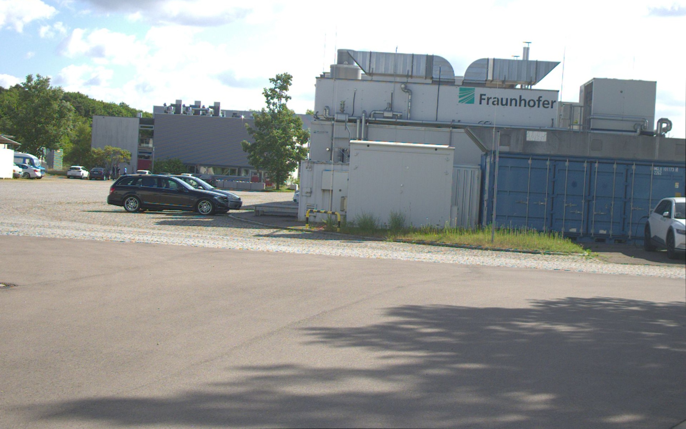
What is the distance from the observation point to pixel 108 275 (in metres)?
15.9

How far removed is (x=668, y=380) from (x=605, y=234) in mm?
27298

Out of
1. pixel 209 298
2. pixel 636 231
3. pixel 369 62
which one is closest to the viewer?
pixel 209 298

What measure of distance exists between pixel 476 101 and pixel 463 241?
11.7 metres

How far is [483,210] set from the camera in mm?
39195

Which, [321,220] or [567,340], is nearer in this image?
[567,340]

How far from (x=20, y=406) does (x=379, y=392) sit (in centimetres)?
253

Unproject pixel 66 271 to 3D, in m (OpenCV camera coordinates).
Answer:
(-3.63, 0.81, 16.21)

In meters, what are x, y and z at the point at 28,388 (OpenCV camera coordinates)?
(-2.02, 1.14, 7.90)

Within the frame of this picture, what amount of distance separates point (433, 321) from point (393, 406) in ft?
15.1

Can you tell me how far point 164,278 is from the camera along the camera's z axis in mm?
15893

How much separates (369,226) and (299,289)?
2028cm

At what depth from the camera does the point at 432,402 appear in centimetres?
845

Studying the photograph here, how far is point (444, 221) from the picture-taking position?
36.3 m

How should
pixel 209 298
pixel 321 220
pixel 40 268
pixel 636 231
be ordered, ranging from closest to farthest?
pixel 209 298, pixel 40 268, pixel 636 231, pixel 321 220

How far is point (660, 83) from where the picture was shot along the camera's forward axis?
4230cm

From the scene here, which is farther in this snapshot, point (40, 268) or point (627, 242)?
point (627, 242)

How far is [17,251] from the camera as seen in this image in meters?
20.0

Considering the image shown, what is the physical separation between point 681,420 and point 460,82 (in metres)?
35.5

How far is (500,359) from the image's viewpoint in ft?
34.4

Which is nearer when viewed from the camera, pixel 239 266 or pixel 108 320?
pixel 108 320

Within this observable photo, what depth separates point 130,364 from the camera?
29.8ft

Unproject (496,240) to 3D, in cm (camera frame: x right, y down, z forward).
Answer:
(412, 80, 3230)
